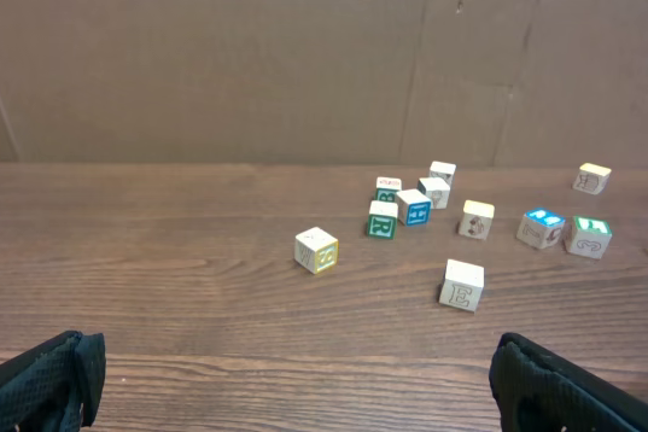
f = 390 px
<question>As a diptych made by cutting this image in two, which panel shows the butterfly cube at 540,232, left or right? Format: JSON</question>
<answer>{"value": "right"}</answer>
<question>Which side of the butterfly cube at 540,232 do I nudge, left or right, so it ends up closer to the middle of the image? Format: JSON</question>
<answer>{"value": "right"}</answer>
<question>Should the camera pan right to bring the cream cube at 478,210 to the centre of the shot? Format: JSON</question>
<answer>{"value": "yes"}</answer>
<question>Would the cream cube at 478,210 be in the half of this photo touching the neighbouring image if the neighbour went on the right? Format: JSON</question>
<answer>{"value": "yes"}</answer>
